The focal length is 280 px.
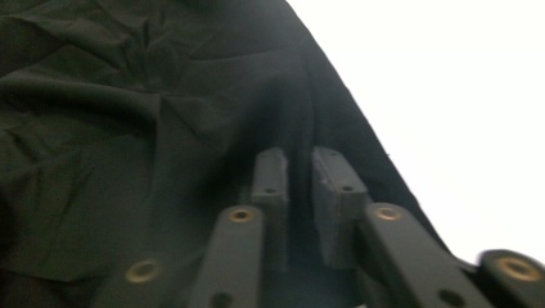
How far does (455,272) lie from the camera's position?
4.9 centimetres

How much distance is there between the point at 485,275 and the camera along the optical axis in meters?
0.054

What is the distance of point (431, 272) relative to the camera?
0.164 ft

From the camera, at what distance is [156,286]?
0.051m

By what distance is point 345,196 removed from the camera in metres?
0.074

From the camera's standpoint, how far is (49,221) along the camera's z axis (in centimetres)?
14.0
